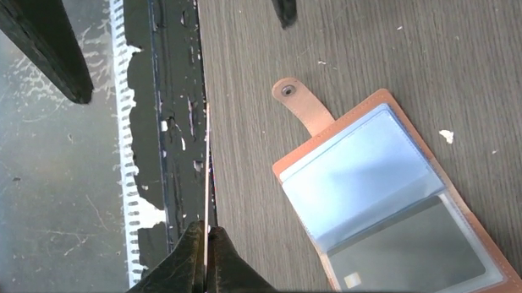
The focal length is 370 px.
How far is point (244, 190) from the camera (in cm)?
32.7
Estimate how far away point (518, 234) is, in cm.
21.5
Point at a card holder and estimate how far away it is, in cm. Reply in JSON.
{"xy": [399, 236], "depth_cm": 23.7}
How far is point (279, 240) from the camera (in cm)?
30.7
